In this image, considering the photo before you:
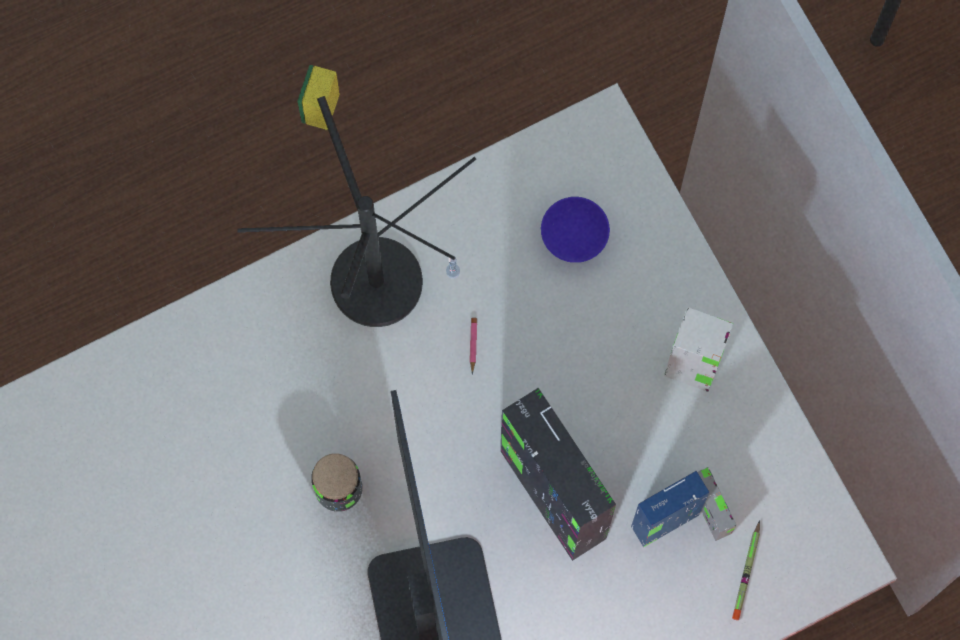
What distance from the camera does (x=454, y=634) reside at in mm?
3631

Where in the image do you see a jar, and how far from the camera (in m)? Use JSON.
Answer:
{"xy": [337, 482], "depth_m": 3.596}

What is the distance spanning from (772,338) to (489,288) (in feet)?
3.08

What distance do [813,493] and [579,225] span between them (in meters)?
0.53

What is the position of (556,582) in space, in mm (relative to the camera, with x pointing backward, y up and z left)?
(-3660, -380, -111)

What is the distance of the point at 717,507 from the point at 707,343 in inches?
9.52

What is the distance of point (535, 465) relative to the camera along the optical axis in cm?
345.1

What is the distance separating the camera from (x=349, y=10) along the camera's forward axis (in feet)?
16.04

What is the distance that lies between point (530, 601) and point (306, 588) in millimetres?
324

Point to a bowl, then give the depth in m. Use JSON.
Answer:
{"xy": [575, 229], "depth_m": 3.792}

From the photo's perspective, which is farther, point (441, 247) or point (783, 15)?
point (441, 247)

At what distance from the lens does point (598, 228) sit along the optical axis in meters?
3.79

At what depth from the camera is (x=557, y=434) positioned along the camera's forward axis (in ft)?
11.27

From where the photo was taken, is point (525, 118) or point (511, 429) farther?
point (525, 118)

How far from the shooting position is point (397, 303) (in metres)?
3.75

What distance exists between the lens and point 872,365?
3999 mm

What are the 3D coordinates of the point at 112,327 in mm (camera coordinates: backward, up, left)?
(-4727, -14, 687)

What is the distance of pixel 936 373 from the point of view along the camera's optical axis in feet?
12.09

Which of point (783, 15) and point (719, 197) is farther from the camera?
point (719, 197)
